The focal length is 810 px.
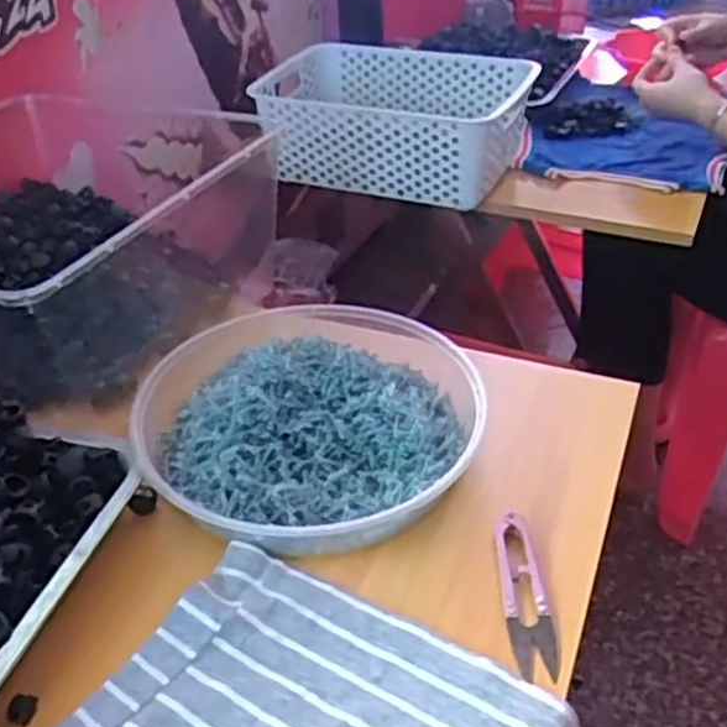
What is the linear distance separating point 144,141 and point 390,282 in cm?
77.4

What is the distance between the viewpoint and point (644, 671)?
39.07 inches

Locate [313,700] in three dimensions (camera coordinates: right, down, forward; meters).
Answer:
(-0.025, 0.165, 0.394)

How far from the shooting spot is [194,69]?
3.206 ft

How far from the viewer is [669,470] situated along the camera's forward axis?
4.001ft

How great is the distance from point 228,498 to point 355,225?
43.48 inches

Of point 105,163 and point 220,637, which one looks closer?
point 220,637

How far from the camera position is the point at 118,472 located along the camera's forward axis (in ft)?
1.58

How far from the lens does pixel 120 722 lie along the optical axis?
385 mm

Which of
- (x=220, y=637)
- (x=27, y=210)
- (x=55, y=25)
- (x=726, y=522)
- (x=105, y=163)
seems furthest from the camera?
(x=726, y=522)

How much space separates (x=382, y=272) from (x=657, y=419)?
0.62 meters

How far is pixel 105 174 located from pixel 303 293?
0.859ft

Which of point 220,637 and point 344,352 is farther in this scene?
point 344,352

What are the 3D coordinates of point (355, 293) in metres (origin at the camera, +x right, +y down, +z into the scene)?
(-0.017, -0.144, 1.663)

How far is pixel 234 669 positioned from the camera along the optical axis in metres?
0.41

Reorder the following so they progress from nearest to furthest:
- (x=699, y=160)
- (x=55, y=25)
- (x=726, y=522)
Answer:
(x=55, y=25), (x=699, y=160), (x=726, y=522)

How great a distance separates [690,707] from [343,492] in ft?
2.28

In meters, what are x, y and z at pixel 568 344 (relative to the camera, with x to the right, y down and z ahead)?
(0.392, -0.037, 1.561)

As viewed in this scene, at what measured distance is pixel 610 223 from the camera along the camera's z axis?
2.932ft

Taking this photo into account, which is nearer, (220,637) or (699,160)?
(220,637)

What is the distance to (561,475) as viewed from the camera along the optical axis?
0.53 m

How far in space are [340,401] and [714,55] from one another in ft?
2.67

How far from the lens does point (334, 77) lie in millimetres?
1079
